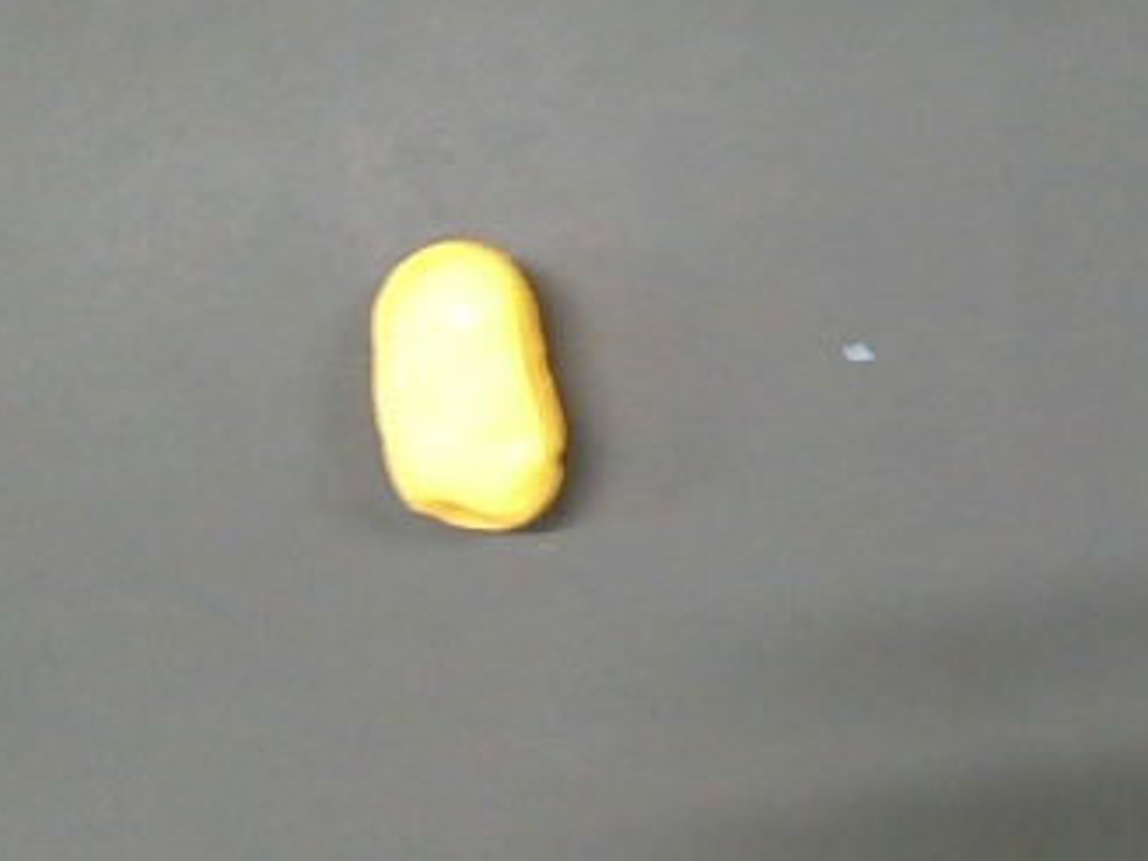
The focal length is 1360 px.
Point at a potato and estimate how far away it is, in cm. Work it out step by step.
Location: (470, 386)
Edge pixels: (470, 243), (470, 530)
Span in the image = 530 - 243 = 287 px
Real span: about 9.1 cm
Distance = focal length * real span / span in the image = 1360 * 9.1 / 287 = 43.1 cm
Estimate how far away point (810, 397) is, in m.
0.47
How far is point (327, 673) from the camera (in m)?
0.49
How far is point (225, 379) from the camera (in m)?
0.47
